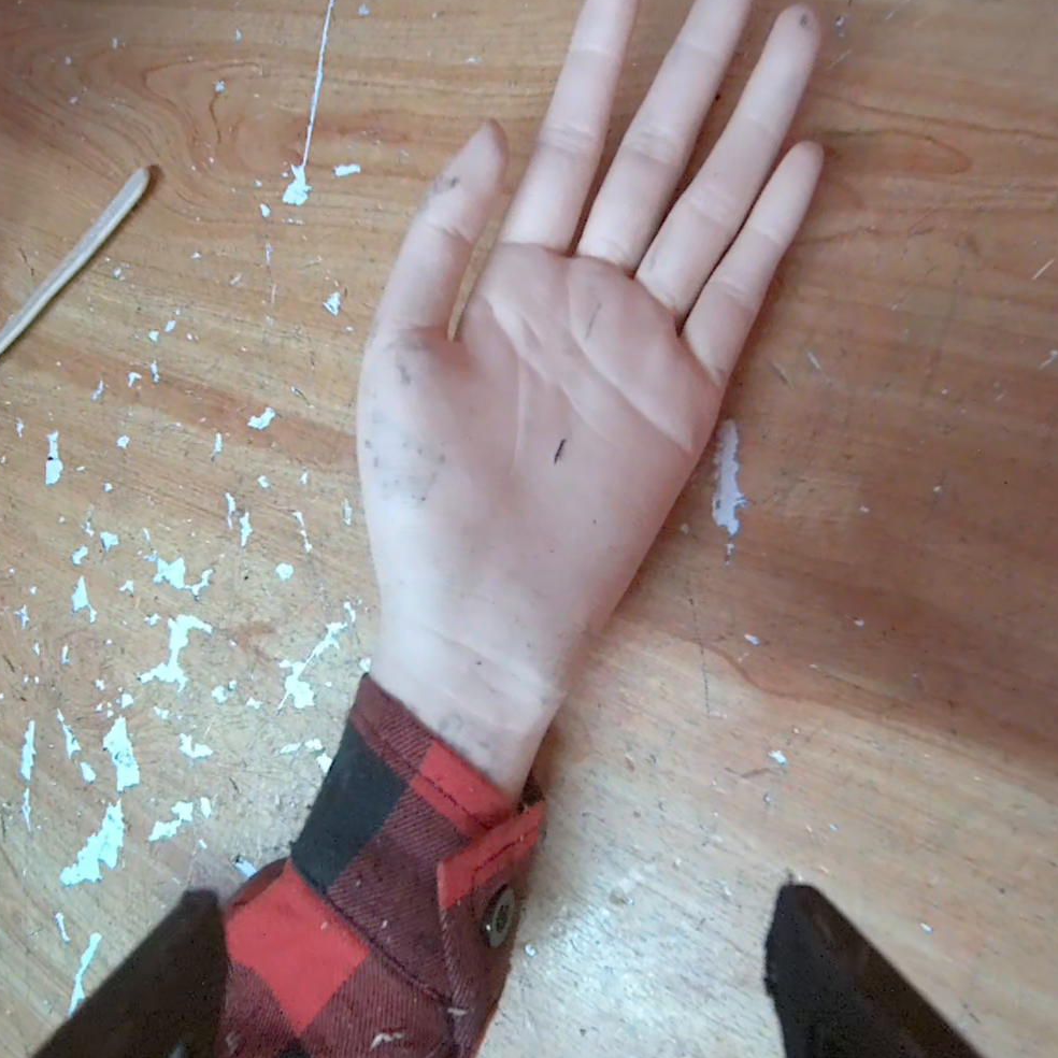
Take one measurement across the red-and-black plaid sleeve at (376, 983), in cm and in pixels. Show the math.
Real size ≈ 6.4 cm
Edges: (234, 900), (478, 1043)
Size in the image = √((478 − 234)² + (1043 − 900)²) = 283 px
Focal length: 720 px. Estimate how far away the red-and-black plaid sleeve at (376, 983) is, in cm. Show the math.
Distance = focal length × real size ÷ size in the image = 720 × 6.4 ÷ 283 = 16.3 cm
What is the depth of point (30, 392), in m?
0.30
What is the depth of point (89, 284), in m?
0.29
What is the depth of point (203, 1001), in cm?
9.0
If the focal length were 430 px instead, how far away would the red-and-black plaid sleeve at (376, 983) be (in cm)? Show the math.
Distance = focal length × real size ÷ size in the image = 430 × 6.4 ÷ 283 = 9.7 cm
